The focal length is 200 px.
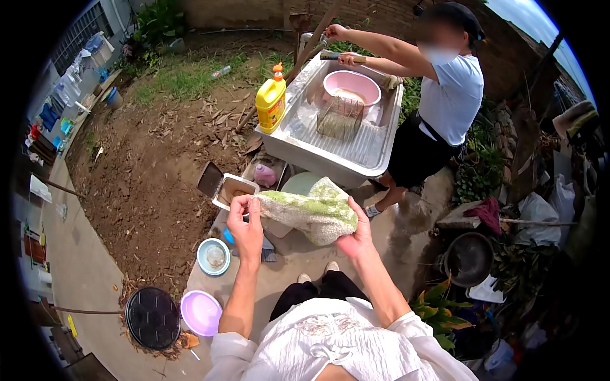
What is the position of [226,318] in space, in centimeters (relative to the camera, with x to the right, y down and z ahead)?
(-17.3, 23.3, 31.5)

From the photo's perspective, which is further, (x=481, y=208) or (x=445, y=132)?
(x=481, y=208)

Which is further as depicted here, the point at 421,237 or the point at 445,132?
the point at 421,237

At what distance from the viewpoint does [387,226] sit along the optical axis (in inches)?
61.83

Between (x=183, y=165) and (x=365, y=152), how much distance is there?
1655 millimetres

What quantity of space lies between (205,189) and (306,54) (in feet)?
2.89

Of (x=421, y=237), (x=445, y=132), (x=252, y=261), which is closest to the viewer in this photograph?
(x=252, y=261)

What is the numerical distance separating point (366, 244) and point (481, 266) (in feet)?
4.67

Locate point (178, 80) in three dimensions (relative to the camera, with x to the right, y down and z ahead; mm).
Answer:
(-1918, -1729, 1880)

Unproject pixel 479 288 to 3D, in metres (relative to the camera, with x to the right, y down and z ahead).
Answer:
(1.354, 0.701, 1.042)

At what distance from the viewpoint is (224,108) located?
1837 mm

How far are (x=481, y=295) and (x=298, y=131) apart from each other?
70.76 inches

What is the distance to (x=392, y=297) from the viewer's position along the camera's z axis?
1.144ft

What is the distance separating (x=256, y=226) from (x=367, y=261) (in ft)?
0.73

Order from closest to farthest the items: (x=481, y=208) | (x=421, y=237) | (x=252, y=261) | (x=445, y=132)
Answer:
1. (x=252, y=261)
2. (x=445, y=132)
3. (x=481, y=208)
4. (x=421, y=237)

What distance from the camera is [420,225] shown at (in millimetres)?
1578

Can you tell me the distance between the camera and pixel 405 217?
1.58 metres

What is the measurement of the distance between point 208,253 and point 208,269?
127 millimetres

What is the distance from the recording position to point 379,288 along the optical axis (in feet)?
1.17

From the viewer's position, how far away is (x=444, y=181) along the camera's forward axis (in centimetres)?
173.7

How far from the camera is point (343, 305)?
0.41 metres

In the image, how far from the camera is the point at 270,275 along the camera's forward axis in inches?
55.09

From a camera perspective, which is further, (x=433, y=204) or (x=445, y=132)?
(x=433, y=204)
